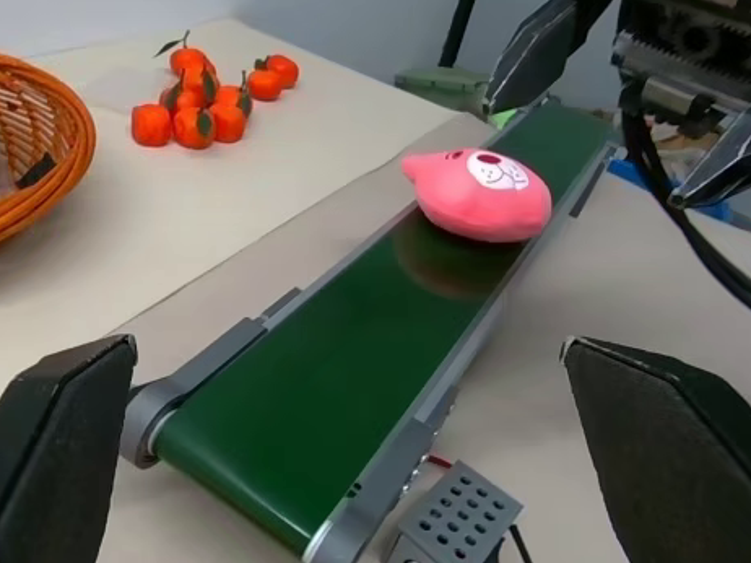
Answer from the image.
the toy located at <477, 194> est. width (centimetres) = 5.6
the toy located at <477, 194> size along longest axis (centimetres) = 8.1
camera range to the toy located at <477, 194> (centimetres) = 38.7
